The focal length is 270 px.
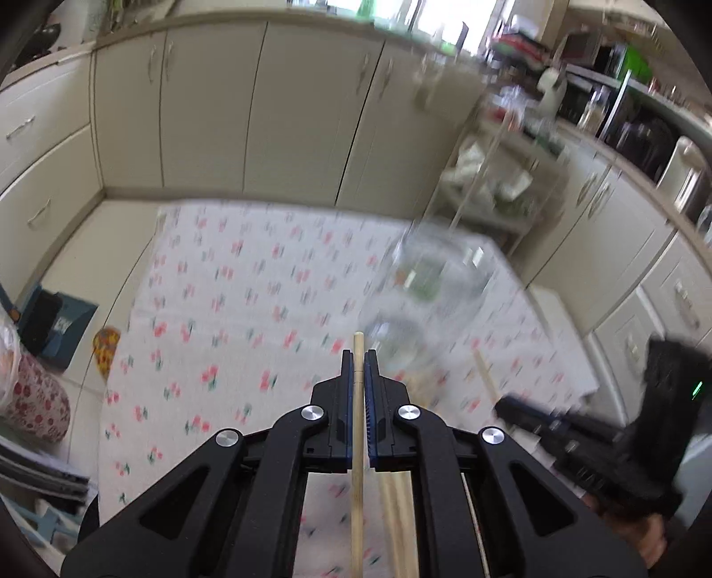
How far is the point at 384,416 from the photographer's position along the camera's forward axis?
8.1 centimetres

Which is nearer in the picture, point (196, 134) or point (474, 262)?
point (474, 262)

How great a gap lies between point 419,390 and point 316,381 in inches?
3.71

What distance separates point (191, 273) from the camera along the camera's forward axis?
0.24m

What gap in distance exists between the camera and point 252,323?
232mm

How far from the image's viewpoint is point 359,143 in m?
0.86

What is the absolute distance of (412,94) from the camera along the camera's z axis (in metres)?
0.72

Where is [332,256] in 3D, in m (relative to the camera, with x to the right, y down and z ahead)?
(-0.026, -0.039, 0.322)

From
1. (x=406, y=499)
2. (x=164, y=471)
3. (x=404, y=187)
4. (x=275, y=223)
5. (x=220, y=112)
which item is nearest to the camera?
(x=164, y=471)

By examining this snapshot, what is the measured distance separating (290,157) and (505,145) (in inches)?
28.58

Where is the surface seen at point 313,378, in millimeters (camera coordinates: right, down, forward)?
(-33, 73, 215)

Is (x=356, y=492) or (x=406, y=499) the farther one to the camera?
(x=406, y=499)

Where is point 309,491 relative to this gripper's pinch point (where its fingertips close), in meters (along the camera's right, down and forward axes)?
(-0.030, 0.106, 0.021)

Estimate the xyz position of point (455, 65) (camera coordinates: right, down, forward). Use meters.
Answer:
(0.287, -0.633, 0.543)

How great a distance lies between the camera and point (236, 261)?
0.897 ft

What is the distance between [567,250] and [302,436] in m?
1.06

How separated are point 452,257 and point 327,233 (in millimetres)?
204

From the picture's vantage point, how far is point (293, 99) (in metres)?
0.72

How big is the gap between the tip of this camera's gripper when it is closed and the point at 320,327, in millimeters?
125

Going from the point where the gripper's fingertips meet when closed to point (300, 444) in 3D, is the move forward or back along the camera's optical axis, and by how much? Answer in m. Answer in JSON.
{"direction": "back", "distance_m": 0.065}

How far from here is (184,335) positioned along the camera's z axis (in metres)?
0.20

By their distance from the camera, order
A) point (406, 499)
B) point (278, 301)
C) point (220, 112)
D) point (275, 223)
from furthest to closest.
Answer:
point (220, 112) → point (275, 223) → point (278, 301) → point (406, 499)

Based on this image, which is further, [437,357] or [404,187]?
[404,187]

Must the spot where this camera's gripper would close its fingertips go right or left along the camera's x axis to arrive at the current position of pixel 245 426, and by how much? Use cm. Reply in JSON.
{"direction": "left", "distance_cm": 7.9}

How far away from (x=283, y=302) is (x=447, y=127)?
2.857 feet

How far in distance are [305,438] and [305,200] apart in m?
1.06

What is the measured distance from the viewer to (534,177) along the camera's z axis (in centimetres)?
77.8
